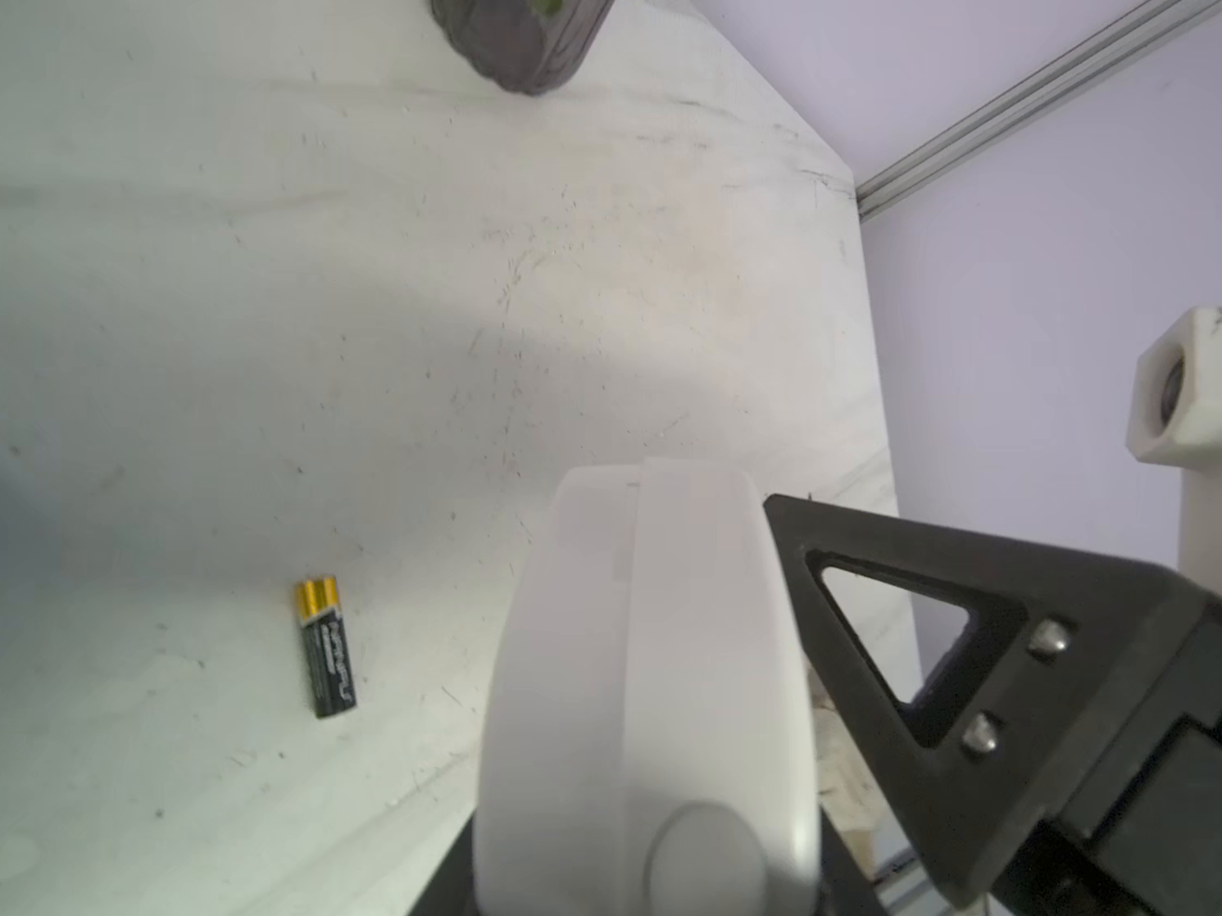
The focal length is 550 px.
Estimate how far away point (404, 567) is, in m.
0.245
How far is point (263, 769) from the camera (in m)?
0.198
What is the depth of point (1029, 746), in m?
0.100
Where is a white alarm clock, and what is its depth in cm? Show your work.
Location: (668, 766)
Edge pixels: (485, 721), (812, 721)
Apparent span = 812 − 485 = 327 px
True span ≈ 3.8 cm
Depth = focal length × true span ÷ apparent span = 550 × 3.8 ÷ 327 = 6.4 cm
